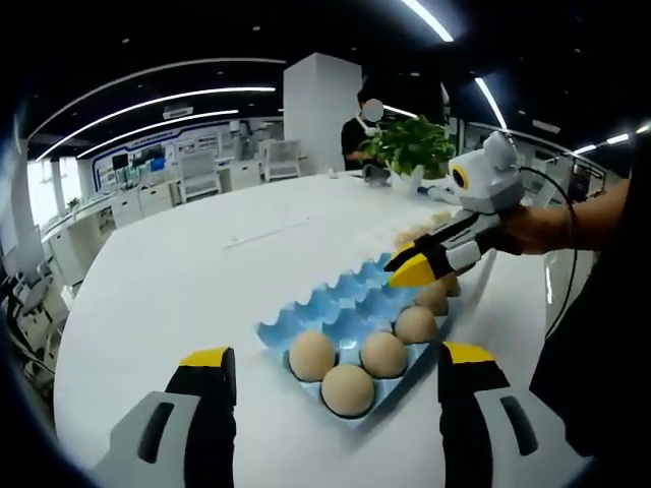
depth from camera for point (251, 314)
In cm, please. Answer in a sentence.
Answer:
That's 26.7cm.
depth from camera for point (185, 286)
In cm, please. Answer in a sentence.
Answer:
That's 31.1cm.
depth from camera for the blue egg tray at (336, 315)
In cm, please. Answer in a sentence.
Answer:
That's 22.7cm.
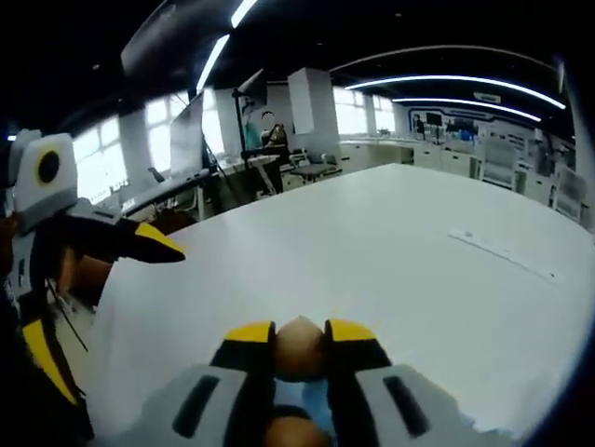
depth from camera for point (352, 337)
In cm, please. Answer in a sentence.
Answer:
That's 7.8cm.
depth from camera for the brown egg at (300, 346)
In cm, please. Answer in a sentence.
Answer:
That's 9.1cm.
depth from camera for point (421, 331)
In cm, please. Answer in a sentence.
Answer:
That's 13.1cm.
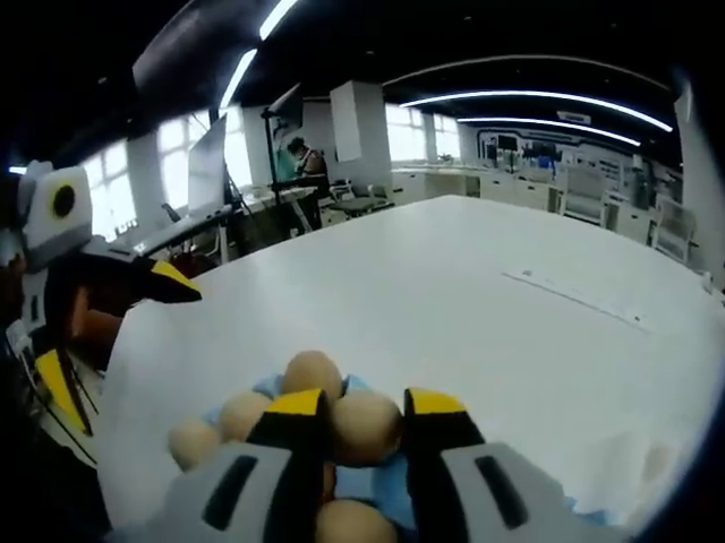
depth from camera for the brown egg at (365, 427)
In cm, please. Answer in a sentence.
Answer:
That's 8.6cm.
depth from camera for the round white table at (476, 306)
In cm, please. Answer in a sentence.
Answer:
That's 25.3cm.
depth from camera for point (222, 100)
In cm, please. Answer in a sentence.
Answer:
That's 254.5cm.
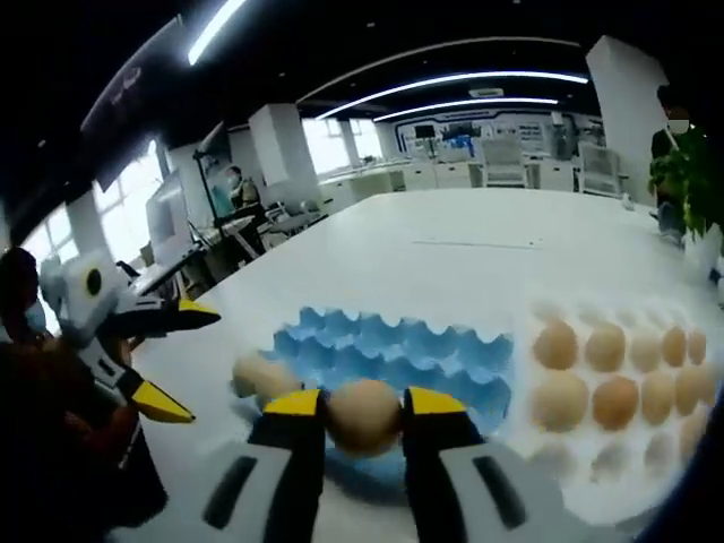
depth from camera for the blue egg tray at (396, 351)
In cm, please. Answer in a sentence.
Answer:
That's 18.5cm.
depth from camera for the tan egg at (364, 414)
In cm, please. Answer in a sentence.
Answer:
That's 9.9cm.
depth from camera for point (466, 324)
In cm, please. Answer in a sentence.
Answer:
That's 24.6cm.
